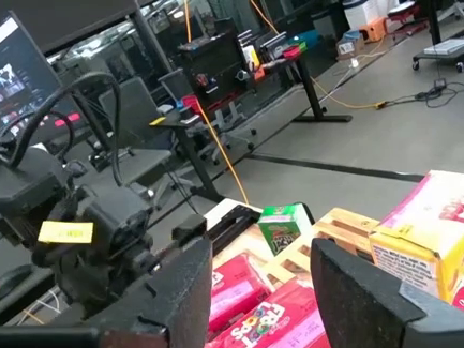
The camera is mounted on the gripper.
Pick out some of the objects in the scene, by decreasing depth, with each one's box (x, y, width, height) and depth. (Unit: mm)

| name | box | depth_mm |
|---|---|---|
| orange box | [360, 17, 27, 25] | 4748 |
| black office chair | [100, 77, 95, 133] | 3272 |
| computer monitor | [159, 69, 35, 34] | 3192 |
| small green box | [258, 203, 54, 53] | 567 |

